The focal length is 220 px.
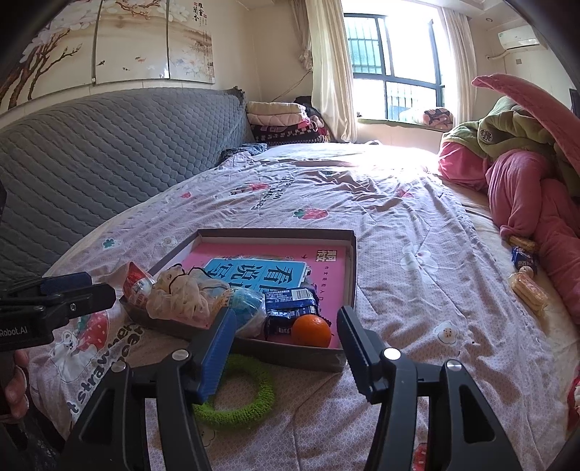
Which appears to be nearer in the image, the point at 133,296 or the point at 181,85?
the point at 133,296

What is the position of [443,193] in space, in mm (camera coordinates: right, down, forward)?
(466, -181, 529)

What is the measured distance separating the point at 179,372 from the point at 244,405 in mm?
131

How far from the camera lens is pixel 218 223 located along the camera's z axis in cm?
50.2

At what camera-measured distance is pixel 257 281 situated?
12.07 inches

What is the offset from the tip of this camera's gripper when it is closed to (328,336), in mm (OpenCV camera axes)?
(35, 36, 54)

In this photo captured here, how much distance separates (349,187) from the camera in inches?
24.06

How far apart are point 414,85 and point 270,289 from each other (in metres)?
3.78

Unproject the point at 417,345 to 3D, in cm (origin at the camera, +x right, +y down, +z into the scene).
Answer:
(13.4, 9.5, 18.9)

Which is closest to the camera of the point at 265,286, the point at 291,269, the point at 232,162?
the point at 265,286

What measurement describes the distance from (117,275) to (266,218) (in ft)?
1.15

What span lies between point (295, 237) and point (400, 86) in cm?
359.6

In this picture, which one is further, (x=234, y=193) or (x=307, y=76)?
(x=307, y=76)

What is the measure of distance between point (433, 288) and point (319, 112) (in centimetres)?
257.0

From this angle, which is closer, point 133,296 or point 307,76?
point 133,296

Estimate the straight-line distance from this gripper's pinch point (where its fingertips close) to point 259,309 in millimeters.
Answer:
67

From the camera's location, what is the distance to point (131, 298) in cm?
23.6

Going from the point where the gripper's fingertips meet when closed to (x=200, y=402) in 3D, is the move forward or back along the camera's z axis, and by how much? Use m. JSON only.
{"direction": "back", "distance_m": 0.069}

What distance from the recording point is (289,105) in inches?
63.75

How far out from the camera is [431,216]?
42.5cm

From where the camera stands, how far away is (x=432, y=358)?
0.17 m

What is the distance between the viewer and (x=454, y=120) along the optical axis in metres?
1.81

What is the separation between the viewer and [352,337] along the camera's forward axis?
0.09 m

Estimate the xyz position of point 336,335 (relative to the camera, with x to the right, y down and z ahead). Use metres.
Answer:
(0.050, 0.083, 0.211)

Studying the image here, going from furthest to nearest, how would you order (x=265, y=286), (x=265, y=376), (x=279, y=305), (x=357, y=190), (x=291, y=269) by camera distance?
(x=357, y=190) > (x=291, y=269) > (x=265, y=286) > (x=279, y=305) > (x=265, y=376)

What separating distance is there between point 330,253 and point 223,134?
1.40m

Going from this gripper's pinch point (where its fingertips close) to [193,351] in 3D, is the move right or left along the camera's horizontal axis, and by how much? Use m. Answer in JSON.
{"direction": "left", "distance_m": 0.040}
